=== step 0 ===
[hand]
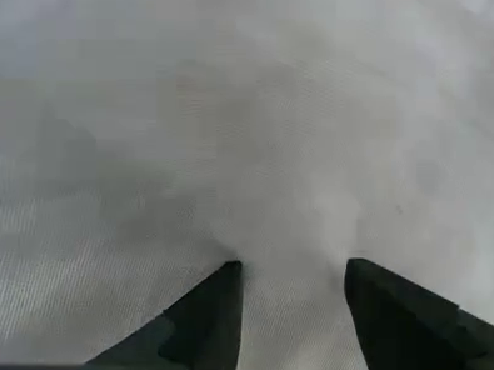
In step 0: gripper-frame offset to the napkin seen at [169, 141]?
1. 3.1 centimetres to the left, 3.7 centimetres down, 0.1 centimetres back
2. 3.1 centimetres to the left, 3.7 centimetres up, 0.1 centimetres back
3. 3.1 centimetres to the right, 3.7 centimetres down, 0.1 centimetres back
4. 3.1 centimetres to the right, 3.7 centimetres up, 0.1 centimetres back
2
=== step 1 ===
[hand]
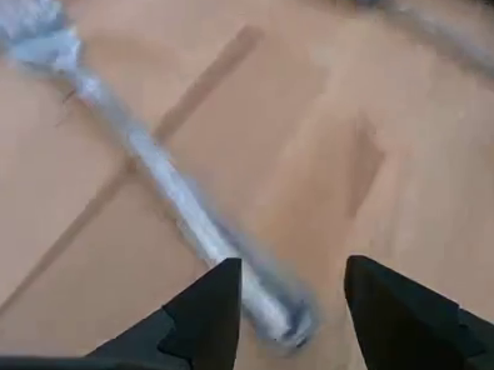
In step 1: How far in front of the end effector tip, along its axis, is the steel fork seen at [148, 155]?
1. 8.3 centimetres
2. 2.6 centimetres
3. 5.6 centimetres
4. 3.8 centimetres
4
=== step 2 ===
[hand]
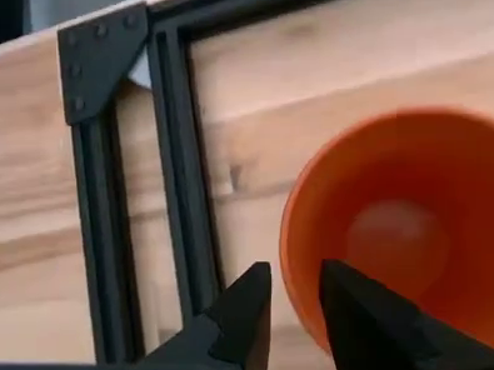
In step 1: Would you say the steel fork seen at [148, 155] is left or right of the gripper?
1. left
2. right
1
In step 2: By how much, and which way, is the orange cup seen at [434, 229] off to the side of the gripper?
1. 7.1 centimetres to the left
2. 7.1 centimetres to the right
2
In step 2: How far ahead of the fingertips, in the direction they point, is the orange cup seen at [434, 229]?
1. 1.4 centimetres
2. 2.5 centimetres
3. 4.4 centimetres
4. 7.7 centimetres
4
